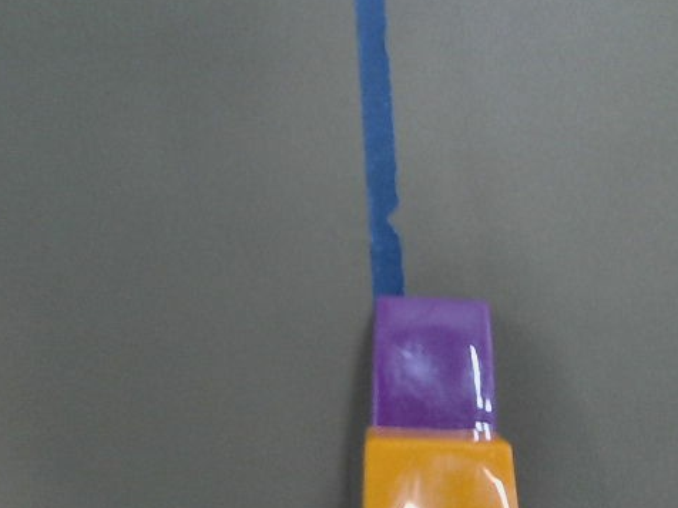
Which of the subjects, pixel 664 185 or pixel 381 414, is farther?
pixel 664 185

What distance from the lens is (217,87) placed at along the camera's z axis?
0.691 feet

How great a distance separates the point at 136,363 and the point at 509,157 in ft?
0.427

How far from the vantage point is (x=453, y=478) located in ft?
0.490

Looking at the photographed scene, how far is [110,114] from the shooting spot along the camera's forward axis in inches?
8.35

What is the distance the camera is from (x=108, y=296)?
206mm

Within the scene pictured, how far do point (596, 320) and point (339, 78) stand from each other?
109mm

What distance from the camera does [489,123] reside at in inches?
8.00

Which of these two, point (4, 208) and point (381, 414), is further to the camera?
point (4, 208)

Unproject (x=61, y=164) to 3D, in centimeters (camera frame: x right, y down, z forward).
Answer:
(-8.7, -2.8, 21.1)

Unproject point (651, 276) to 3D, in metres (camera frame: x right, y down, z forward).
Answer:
(0.094, 0.007, 0.195)

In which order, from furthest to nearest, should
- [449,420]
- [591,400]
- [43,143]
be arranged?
[43,143] > [591,400] > [449,420]

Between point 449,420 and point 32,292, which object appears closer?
point 449,420

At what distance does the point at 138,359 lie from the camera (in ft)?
0.665

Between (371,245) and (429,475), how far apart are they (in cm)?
7.5

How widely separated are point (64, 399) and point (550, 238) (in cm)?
15.4

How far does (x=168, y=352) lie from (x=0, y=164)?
81mm

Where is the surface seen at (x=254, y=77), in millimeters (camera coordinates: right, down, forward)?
(-27, -56, 210)

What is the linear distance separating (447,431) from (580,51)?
4.94 inches

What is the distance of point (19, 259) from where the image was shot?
209 millimetres

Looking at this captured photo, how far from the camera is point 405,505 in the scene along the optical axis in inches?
5.82

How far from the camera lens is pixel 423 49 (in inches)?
8.16

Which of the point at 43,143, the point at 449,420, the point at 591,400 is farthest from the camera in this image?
the point at 43,143
